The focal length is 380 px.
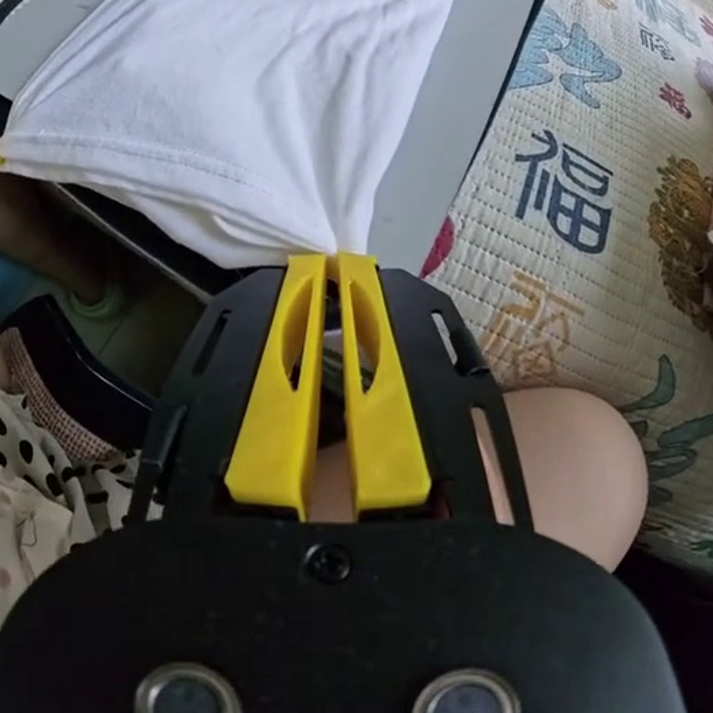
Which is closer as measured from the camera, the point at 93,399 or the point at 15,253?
the point at 93,399

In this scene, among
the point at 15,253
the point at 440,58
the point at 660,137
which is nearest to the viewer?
the point at 440,58

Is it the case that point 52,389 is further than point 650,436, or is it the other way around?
point 52,389

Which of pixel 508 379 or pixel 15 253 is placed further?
pixel 15 253

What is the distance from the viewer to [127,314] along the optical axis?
2.505ft

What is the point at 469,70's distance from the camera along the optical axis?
237 millimetres

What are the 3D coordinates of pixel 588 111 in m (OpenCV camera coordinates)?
(0.217, -0.208, 0.265)

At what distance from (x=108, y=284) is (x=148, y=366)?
20.3 centimetres

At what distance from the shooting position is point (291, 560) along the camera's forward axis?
0.052m

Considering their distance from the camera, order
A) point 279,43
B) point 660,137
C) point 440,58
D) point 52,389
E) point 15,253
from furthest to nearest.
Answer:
1. point 15,253
2. point 52,389
3. point 660,137
4. point 440,58
5. point 279,43

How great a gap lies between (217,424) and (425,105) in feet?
0.827

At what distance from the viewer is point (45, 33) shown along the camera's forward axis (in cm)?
19.1

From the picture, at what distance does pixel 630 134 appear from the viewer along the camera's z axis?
26.7 cm

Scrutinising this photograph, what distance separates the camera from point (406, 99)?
0.212 metres

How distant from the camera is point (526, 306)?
24.0 cm

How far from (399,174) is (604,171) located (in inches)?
7.33

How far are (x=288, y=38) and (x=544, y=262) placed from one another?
239 millimetres

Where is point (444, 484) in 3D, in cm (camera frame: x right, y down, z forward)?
(1.5, 2.3, 6.7)

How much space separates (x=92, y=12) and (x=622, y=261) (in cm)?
49.8

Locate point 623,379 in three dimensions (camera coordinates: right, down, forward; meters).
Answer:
(0.195, 0.026, 0.248)

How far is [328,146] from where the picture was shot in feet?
0.660

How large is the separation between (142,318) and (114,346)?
0.298 feet

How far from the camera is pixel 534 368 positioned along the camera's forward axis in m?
0.254
